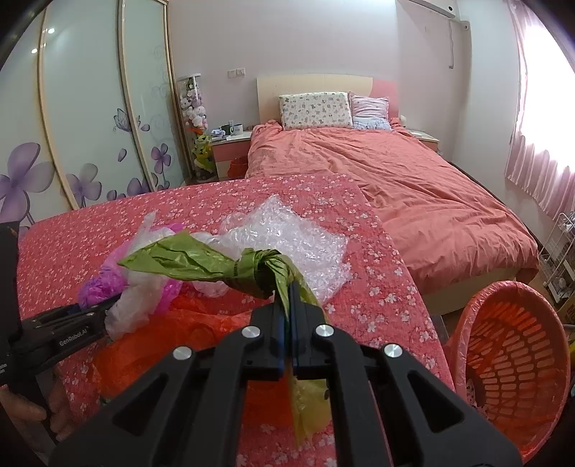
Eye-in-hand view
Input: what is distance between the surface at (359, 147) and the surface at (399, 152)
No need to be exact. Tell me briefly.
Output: About 0.3 m.
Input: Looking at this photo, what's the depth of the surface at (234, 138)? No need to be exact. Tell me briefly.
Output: Around 1.9 m.
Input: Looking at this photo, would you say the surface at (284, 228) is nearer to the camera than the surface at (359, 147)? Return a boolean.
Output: True
